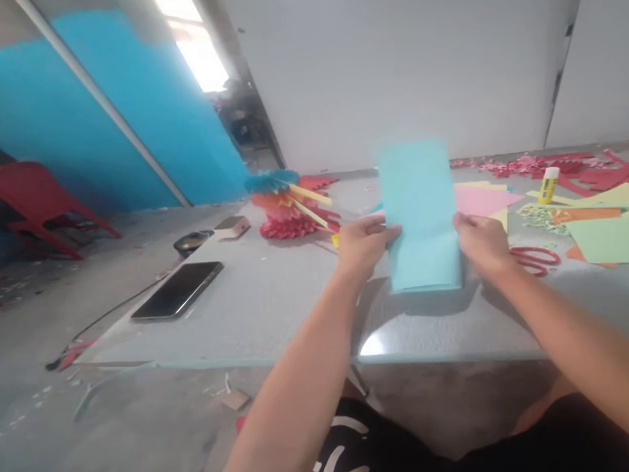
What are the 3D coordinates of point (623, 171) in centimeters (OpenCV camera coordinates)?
(72.1, -21.0, 63.6)

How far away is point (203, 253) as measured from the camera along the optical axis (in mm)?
719

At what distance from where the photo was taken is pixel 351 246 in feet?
1.327

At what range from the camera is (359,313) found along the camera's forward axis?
408 mm

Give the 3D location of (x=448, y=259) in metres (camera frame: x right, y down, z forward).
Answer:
(0.177, 0.039, 0.394)

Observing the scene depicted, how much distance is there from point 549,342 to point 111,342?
0.573 meters

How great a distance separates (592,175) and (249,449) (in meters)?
0.916

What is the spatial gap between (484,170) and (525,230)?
425 mm

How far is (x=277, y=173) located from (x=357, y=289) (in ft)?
1.479

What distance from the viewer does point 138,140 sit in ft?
11.938

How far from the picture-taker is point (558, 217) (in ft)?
1.679

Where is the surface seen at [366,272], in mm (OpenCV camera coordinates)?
(66, 61, 392)

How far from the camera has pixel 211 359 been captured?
0.411 m

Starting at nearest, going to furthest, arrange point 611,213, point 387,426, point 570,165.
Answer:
1. point 611,213
2. point 387,426
3. point 570,165

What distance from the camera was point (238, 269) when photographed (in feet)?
2.028

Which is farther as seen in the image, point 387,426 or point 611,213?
point 387,426

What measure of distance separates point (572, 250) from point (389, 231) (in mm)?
292

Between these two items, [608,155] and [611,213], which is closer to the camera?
[611,213]

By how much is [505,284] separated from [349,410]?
47.5cm

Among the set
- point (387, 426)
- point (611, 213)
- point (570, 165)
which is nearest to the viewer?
point (611, 213)

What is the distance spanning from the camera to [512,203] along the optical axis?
2.008 feet

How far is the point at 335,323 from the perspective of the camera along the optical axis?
0.338 meters
